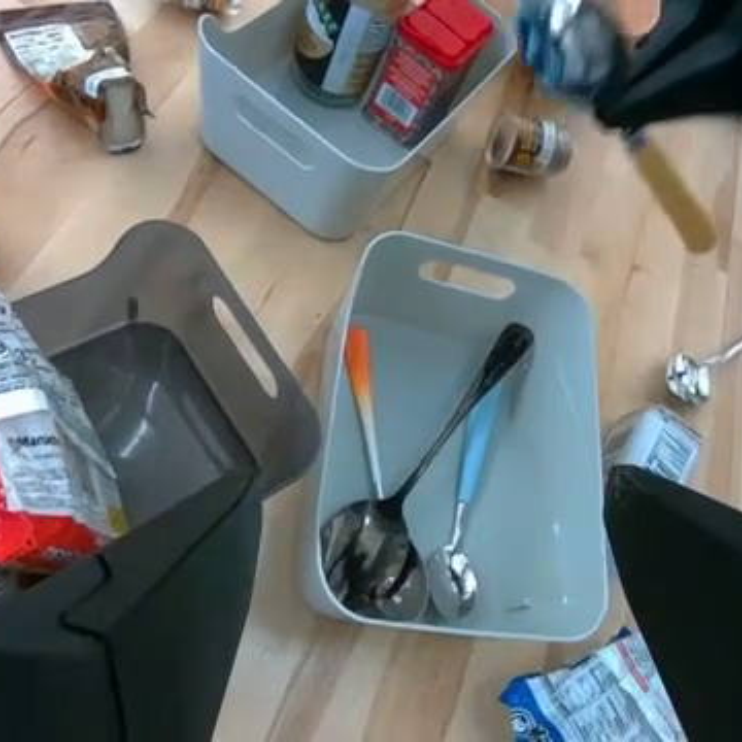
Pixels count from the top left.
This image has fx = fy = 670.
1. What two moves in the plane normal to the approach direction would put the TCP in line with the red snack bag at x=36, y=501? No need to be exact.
left 12 cm / down 5 cm
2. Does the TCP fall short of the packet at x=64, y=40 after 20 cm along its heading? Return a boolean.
true
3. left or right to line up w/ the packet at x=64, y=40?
left
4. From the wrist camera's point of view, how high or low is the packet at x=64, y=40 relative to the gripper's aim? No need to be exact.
up 11 cm
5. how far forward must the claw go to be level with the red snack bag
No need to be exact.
8 cm
